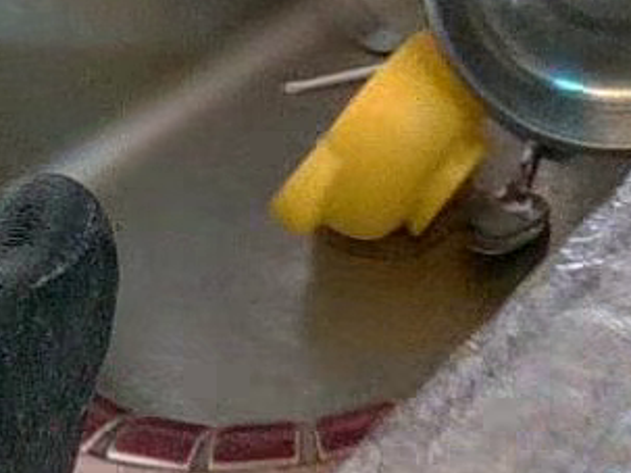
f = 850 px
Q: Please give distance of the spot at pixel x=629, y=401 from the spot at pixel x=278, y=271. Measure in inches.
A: 10.5 inches.
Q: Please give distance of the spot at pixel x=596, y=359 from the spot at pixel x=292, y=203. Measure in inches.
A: 8.7 inches.
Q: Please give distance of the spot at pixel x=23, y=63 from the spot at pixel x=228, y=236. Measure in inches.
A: 5.1 inches.
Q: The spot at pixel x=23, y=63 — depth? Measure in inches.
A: 16.0 inches.
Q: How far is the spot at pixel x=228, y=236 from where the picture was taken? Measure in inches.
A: 16.4 inches.
